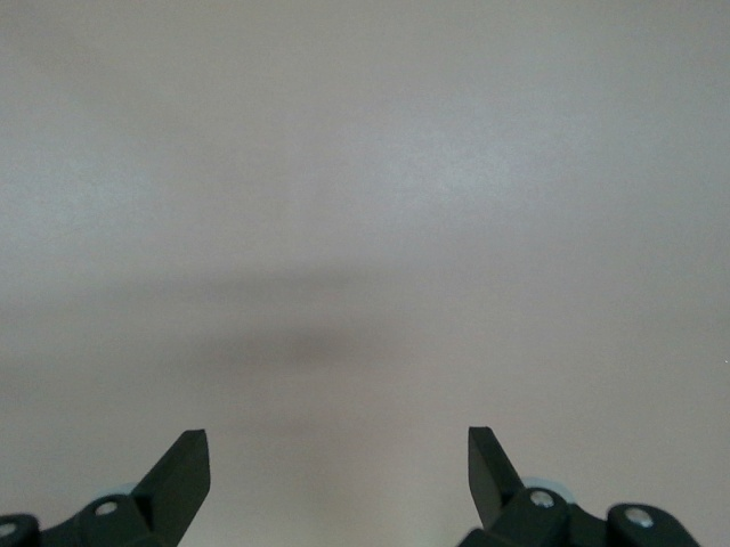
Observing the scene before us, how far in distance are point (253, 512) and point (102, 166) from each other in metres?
0.529

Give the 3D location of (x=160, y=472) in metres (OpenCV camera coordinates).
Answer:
(-0.057, 0.054, 0.120)

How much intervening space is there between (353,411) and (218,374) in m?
0.195

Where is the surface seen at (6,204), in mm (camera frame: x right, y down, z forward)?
(-488, -96, 590)

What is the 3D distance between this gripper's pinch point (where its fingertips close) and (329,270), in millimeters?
429

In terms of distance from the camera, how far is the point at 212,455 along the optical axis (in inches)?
24.92

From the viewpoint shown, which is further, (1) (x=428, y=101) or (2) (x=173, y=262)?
(2) (x=173, y=262)

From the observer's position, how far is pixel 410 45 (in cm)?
53.8

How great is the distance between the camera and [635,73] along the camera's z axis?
531mm

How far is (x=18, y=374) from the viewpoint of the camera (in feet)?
2.056

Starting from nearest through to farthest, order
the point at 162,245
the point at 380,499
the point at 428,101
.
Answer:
the point at 428,101, the point at 162,245, the point at 380,499

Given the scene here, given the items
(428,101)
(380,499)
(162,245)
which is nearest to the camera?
(428,101)

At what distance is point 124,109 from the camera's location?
56.5 centimetres

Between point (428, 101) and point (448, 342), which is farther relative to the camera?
point (448, 342)

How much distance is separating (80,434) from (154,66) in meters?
0.526

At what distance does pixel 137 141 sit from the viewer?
571 millimetres

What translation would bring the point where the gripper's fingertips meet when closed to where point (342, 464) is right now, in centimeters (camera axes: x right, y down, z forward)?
(-2.5, 21.0, 46.2)

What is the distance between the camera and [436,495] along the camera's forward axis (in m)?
0.628

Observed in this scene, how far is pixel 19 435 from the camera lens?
2.102 ft

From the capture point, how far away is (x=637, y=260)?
0.566 meters

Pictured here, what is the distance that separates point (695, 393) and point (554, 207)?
320 millimetres

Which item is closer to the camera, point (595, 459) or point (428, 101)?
point (428, 101)

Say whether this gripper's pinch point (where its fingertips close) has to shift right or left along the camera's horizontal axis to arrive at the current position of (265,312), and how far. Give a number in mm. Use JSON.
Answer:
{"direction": "left", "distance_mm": 128}

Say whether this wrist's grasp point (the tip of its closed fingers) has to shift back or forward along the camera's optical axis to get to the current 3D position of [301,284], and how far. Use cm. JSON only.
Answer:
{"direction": "forward", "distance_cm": 42.7}

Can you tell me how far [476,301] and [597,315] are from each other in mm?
160

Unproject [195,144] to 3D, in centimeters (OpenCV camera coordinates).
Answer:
(-22.3, -17.0, 56.8)

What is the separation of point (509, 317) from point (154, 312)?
48.2 centimetres
